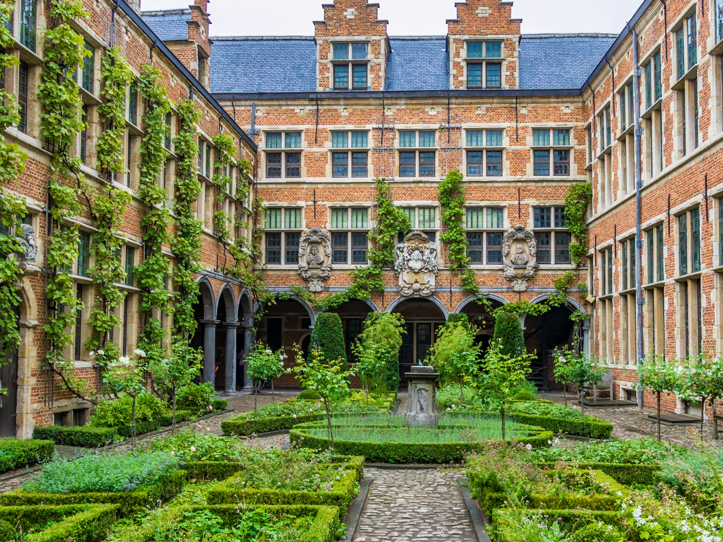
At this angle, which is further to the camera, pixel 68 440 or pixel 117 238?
pixel 117 238

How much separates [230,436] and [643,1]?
1500cm

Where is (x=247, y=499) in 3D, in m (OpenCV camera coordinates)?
(-1.11, 2.25, 6.66)

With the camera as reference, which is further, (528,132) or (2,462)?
(528,132)

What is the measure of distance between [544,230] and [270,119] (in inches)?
428

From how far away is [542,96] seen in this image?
24167 mm

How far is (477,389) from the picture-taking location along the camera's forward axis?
528 inches

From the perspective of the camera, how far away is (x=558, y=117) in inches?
952

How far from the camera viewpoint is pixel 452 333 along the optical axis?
64.1ft

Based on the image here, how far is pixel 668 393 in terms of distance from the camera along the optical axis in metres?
14.2

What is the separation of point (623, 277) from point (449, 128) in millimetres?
8553

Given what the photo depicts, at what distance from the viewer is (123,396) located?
12.9 meters

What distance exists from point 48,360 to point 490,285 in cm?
1544

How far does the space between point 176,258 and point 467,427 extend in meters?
9.63

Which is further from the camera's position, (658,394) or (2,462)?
(658,394)

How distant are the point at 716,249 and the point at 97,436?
40.5ft

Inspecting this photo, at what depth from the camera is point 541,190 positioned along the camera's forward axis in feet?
79.1

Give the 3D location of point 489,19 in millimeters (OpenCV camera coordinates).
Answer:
(4740, -9217, 25221)

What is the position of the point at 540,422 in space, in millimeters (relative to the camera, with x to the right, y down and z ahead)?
(3475, 2949, 12799)

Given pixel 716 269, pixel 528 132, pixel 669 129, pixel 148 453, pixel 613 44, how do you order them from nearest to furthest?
pixel 148 453
pixel 716 269
pixel 669 129
pixel 613 44
pixel 528 132

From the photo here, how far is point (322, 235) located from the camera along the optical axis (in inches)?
974

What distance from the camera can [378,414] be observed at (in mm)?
13596

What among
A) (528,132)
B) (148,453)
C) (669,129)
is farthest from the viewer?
(528,132)
